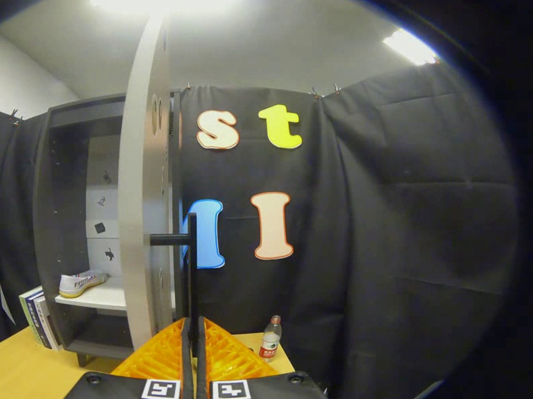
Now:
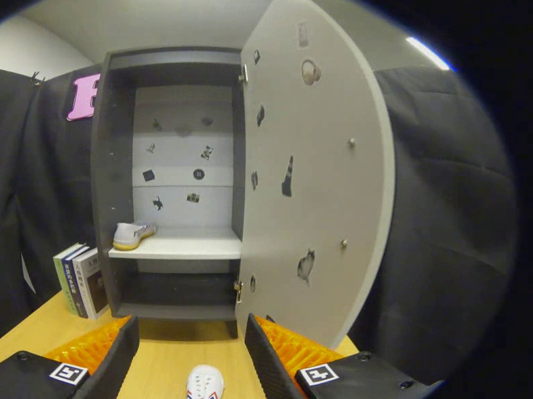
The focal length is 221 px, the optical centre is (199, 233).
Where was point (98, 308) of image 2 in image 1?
[60, 342]
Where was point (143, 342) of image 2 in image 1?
hidden
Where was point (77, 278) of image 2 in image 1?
[39, 315]
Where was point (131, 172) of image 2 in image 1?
[84, 223]
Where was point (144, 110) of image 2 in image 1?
[96, 161]
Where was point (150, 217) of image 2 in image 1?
[103, 267]
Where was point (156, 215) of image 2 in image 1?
[108, 265]
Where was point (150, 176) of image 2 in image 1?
[101, 228]
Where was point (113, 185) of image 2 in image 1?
[60, 239]
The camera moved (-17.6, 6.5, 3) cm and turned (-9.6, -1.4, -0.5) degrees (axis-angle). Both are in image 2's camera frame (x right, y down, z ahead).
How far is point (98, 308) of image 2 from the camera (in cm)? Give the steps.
Same point in image 1: (60, 342)
Lens distortion: too large to triangulate
Depth ≈ 70.7 cm
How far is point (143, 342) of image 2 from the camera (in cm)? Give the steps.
Same point in image 1: hidden, so can't triangulate
Depth ≈ 59.6 cm
